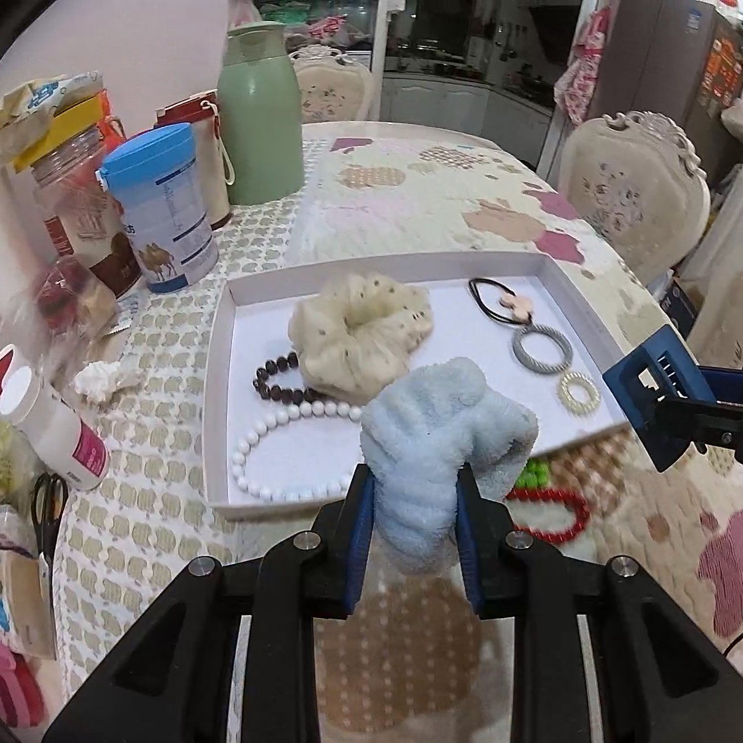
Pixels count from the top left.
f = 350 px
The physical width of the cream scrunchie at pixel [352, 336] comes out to 9 cm.
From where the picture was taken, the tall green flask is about 33 cm away.
